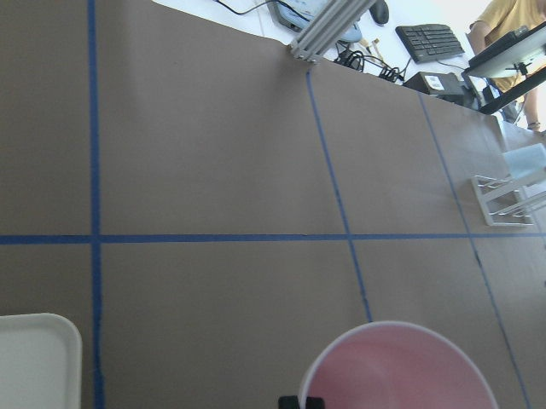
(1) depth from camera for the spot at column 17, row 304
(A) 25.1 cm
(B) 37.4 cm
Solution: (B)
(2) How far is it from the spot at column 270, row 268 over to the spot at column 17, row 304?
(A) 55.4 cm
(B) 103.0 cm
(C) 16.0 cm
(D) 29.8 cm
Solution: (D)
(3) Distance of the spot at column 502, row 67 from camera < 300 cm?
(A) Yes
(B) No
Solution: (A)
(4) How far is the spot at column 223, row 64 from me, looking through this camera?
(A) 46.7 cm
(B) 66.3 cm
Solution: (B)
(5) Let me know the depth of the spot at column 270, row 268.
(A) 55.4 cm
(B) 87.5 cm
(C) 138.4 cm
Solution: (A)
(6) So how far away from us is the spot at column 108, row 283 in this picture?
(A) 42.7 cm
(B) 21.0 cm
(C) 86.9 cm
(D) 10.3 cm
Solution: (A)
